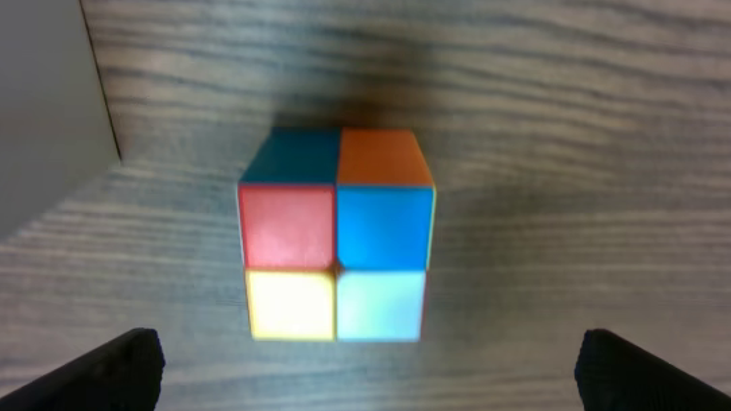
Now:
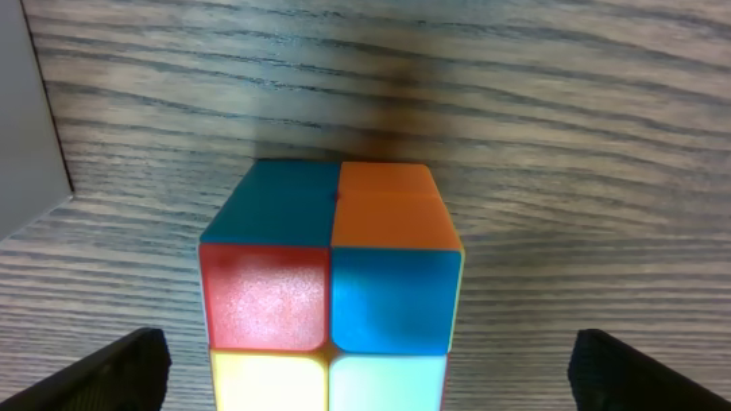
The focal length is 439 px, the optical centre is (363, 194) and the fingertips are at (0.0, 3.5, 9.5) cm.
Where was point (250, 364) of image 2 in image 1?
[276, 279]
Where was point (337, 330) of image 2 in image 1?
[341, 251]
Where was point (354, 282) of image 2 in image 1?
[354, 213]
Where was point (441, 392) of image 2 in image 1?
[422, 302]
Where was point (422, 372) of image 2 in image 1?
[407, 284]
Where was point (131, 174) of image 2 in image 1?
[169, 143]
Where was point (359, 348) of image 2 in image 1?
[358, 265]
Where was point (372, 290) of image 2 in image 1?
[368, 219]
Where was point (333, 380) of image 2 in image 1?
[339, 291]
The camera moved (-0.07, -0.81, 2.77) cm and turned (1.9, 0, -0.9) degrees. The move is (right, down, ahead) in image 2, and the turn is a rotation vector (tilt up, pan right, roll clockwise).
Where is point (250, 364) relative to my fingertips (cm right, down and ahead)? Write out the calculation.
Same point in image 1: (276, 279)
Lens distortion: small
Without the rotation = (276, 279) rotated by (-1.9, 0, 0.9) degrees = (274, 293)
Disparity in y = 293 - 364 = -71 px
Pixels from centre = 293 - 194 = 99 px
Depth = (focal length × move down - pixels from centre × move ahead) / disparity = (439 × (-0.81) - 99 × 2.77) / (-71) = (-355.59 - 274.23) / (-71) = -629.82 / (-71) = 8.9 cm
Right of the camera = (x - centre x) × depth / focal length = (250 - 363) × 8.9 / 439 = -2.3 cm
Down from the camera = (y - centre y) × depth / focal length = (364 - 194) × 8.9 / 439 = 3.4 cm
From the fingertips = (right, down, depth) - fingertips = (-2.3, 3.4, 8.9) - (0.0, 3.5, 9.5) = (-2.3, -0.1, -0.6) cm
Between the fingers? maybe
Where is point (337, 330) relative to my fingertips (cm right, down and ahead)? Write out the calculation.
Same point in image 1: (341, 251)
Lens distortion: small
Without the rotation = (341, 251) rotated by (-1.9, 0, 0.9) degrees = (340, 266)
Disparity in y = 266 - 330 = -64 px
Pixels from centre = 266 - 194 = 72 px
Depth = (focal length × move down - pixels from centre × move ahead) / disparity = (439 × (-0.81) - 72 × 2.77) / (-64) = (-355.59 - 199.44) / (-64) = -555.03 / (-64) = 8.7 cm
Right of the camera = (x - centre x) × depth / focal length = (337 - 363) × 8.7 / 439 = -0.5 cm
Down from the camera = (y - centre y) × depth / focal length = (330 - 194) × 8.7 / 439 = 2.7 cm
From the fingertips = (right, down, depth) - fingertips = (-0.5, 2.7, 8.7) - (0.0, 3.5, 9.5) = (-0.5, -0.8, -0.8) cm
Between the fingers? maybe
